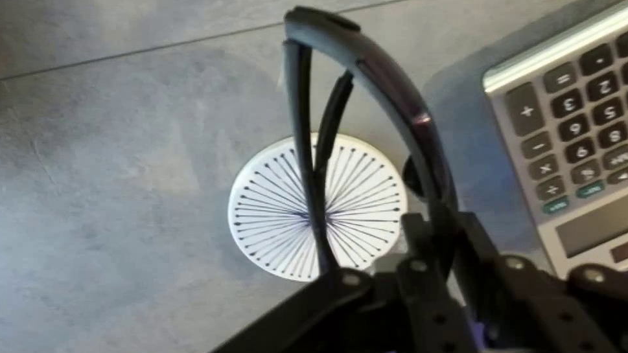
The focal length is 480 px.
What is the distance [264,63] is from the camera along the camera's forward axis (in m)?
0.236

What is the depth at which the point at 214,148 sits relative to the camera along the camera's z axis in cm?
25.9

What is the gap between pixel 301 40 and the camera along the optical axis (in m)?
0.137

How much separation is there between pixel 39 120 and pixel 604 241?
30.2cm

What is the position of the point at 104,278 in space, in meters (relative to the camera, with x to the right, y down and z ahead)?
(-0.128, 0.063, 0.303)

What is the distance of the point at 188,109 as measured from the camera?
9.68 inches

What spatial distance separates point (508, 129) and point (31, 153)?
0.238 m

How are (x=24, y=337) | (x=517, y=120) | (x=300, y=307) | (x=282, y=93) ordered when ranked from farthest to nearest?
1. (x=24, y=337)
2. (x=282, y=93)
3. (x=517, y=120)
4. (x=300, y=307)

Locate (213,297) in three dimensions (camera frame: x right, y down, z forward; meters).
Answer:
(-0.066, 0.081, 0.319)

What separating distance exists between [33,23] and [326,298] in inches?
7.59

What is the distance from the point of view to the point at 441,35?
0.765 feet

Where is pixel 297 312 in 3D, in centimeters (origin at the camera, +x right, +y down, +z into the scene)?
(-0.4, 3.1, 10.7)

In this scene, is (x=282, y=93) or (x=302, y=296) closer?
(x=302, y=296)

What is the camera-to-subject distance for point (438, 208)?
0.462 feet

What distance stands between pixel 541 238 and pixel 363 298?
180 mm

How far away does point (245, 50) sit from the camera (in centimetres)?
23.2

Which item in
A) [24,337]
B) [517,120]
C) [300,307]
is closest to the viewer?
[300,307]

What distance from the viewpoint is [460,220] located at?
0.501 feet

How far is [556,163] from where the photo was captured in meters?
0.231

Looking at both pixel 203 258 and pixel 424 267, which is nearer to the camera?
pixel 424 267

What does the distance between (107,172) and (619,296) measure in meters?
0.241

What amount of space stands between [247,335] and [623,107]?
21.1 centimetres

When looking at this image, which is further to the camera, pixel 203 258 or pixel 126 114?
pixel 203 258
